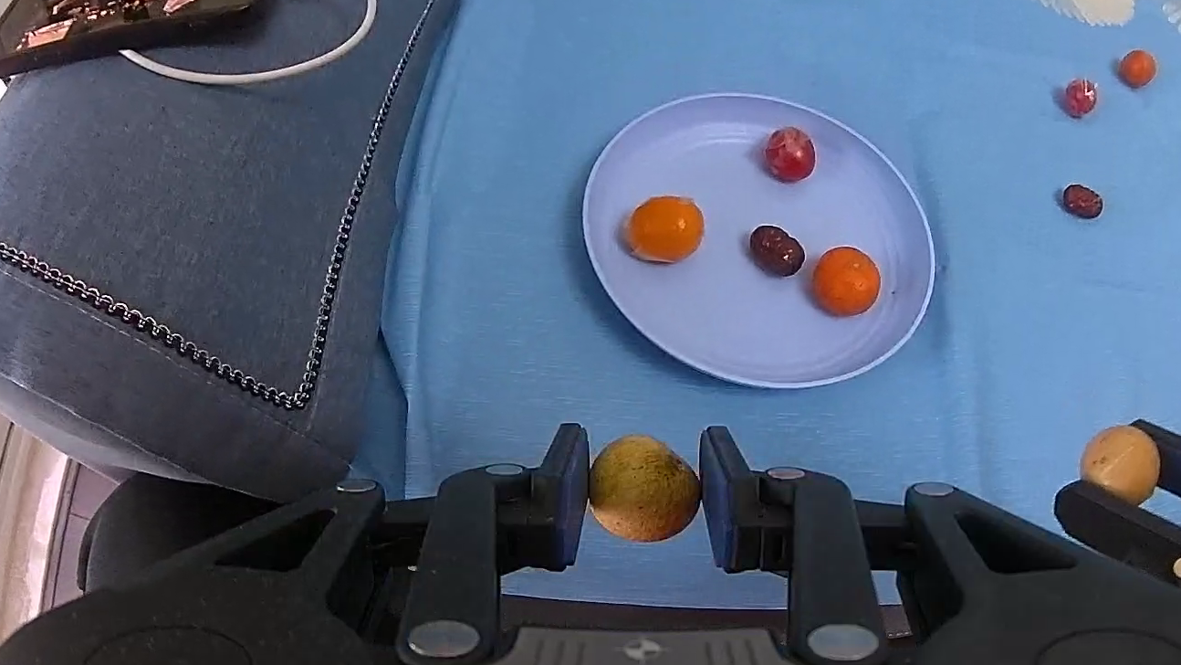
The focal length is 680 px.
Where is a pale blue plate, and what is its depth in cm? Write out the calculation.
Position in the image: (740, 323)
Edge pixels: (586, 184), (929, 298)
Span in the image = √((929 - 586)² + (298 - 184)²) = 361 px
Real span ≈ 19.6 cm
Depth = focal length × real span / span in the image = 680 × 19.6 / 361 = 36.9 cm
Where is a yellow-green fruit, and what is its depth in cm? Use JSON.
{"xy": [1121, 459], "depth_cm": 14.8}
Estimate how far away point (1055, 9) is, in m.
0.554
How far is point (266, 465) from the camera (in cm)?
22.4
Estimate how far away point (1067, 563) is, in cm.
6.9
